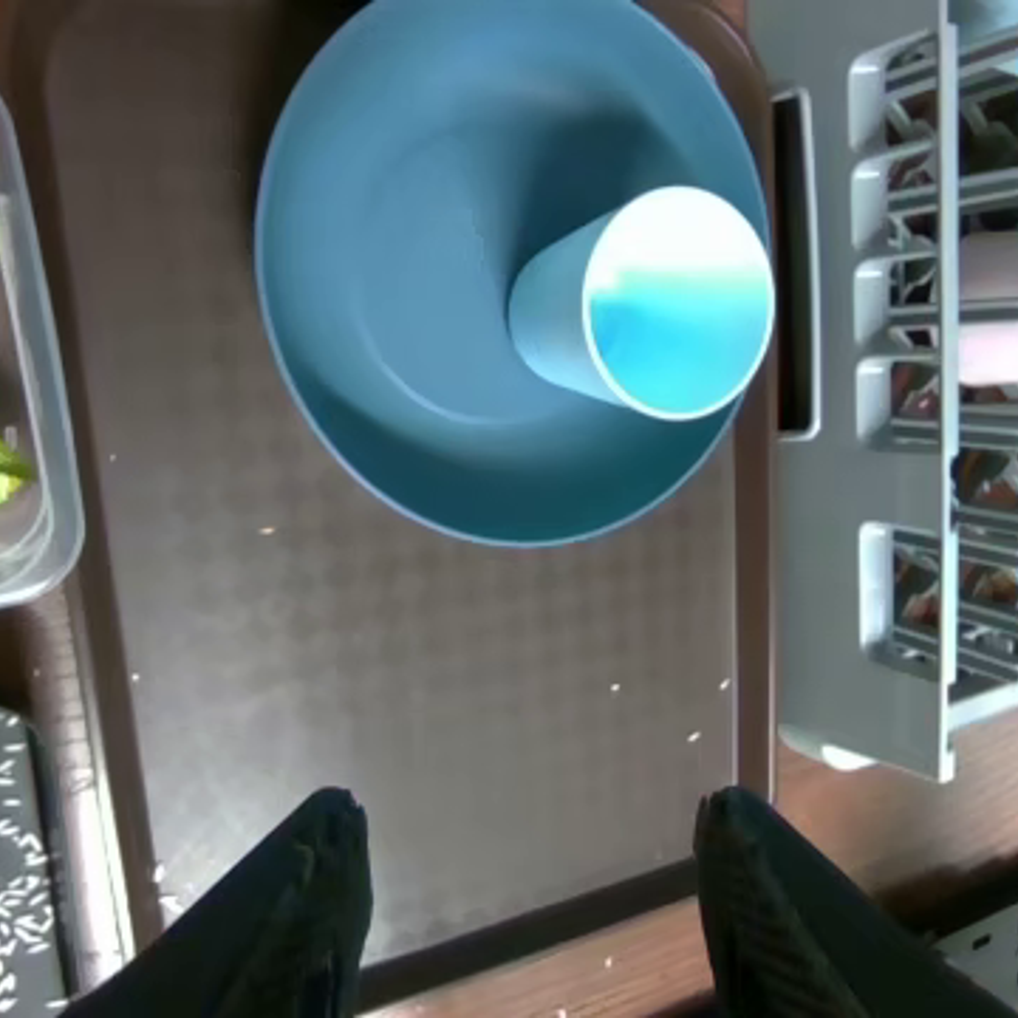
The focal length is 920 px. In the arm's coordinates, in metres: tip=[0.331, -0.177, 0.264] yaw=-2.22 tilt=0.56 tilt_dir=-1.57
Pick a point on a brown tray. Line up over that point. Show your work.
Brown tray: at (332, 648)
Spot straight below the gripper: (192, 515)
Offset right in the image ≈ 0.050 m
Offset up in the image ≈ -0.056 m
Image right, in the arm's axes = (cos(yaw), sin(yaw)) = (cos(-2.22), sin(-2.22)) = (-0.605, -0.797)
Image up, in the arm's axes = (-sin(yaw), cos(yaw)) = (0.797, -0.605)
Move = offset right × image right + offset up × image up = 0.050 × (-0.605, -0.797) + (-0.056) × (0.797, -0.605) = (-0.075, -0.006) m
Target = tip + move = (0.331, -0.177) + (-0.075, -0.006) = (0.256, -0.183) m
Length of the move = √((-0.075)² + (-0.006)²) = 0.075 m
Lined up before the move (within 0.02 m)? 0.075 ≥ 0.02, so no
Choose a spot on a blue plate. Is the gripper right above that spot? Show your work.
Blue plate: at (490, 114)
Spot straight below the gripper: (192, 515)
Offset right in the image ≈ 0.114 m
Offset up in the image ≈ 0.152 m
Image right, in the arm's axes = (cos(yaw), sin(yaw)) = (cos(-2.22), sin(-2.22)) = (-0.605, -0.797)
Image up, in the arm's axes = (-sin(yaw), cos(yaw)) = (0.797, -0.605)
Move = offset right × image right + offset up × image up = 0.114 × (-0.605, -0.797) + 0.152 × (0.797, -0.605) = (0.052, -0.183) m
Target = tip + move = (0.331, -0.177) + (0.052, -0.183) = (0.383, -0.360) m
Length of the move = √(0.052² + (-0.183)²) = 0.190 m
Lined up (within 0.02 m)? 0.190 ≥ 0.02, so no
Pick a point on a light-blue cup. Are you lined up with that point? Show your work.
Light-blue cup: at (646, 292)
Spot straight below the gripper: (192, 515)
Offset right in the image ≈ 0.161 m
Offset up in the image ≈ 0.083 m
Image right, in the arm's axes = (cos(yaw), sin(yaw)) = (cos(-2.22), sin(-2.22)) = (-0.605, -0.797)
Image up, in the arm's axes = (-sin(yaw), cos(yaw)) = (0.797, -0.605)
Move = offset right × image right + offset up × image up = 0.161 × (-0.605, -0.797) + 0.083 × (0.797, -0.605) = (-0.031, -0.179) m
Target = tip + move = (0.331, -0.177) + (-0.031, -0.179) = (0.300, -0.356) m
Length of the move = √((-0.031)² + (-0.179)²) = 0.182 m
Lined up (within 0.02 m)? 0.182 ≥ 0.02, so no
